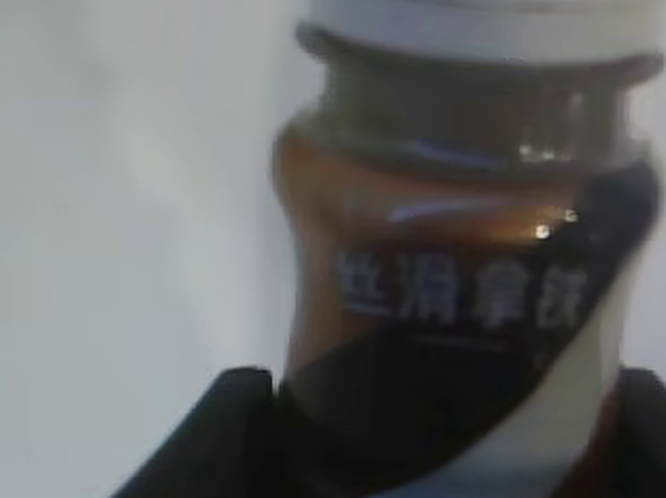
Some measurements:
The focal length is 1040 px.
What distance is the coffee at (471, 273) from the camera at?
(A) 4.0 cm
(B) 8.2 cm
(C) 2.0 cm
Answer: (B) 8.2 cm
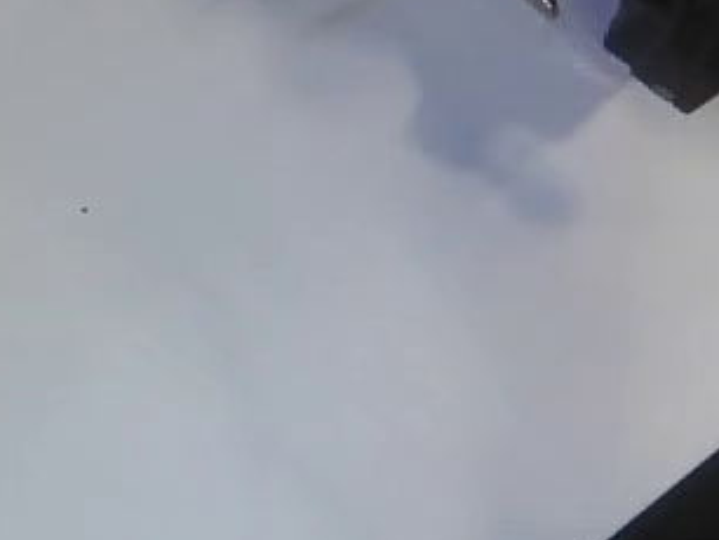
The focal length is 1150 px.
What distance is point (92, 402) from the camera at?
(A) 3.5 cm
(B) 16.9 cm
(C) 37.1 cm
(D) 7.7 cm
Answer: (C) 37.1 cm
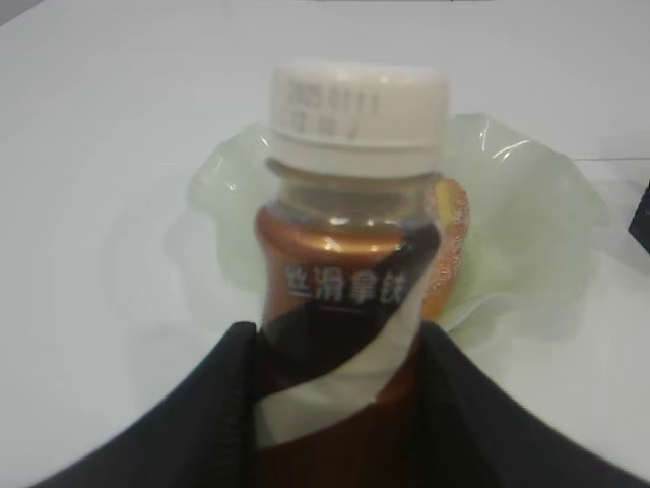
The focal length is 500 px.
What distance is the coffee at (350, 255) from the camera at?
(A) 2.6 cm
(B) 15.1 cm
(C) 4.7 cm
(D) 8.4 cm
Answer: (D) 8.4 cm
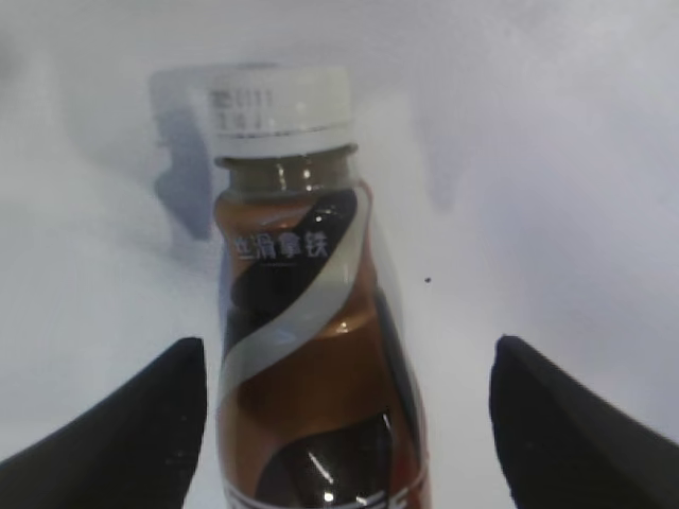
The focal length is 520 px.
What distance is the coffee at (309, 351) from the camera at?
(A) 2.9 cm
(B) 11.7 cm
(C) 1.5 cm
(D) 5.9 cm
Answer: (B) 11.7 cm
